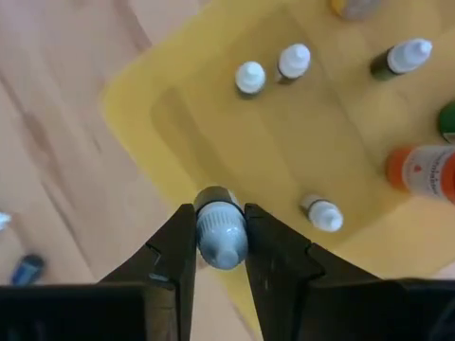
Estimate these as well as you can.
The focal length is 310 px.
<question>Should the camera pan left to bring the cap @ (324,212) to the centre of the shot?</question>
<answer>no</answer>
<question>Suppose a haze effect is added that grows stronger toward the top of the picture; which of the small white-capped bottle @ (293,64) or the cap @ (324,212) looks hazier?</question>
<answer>the small white-capped bottle</answer>
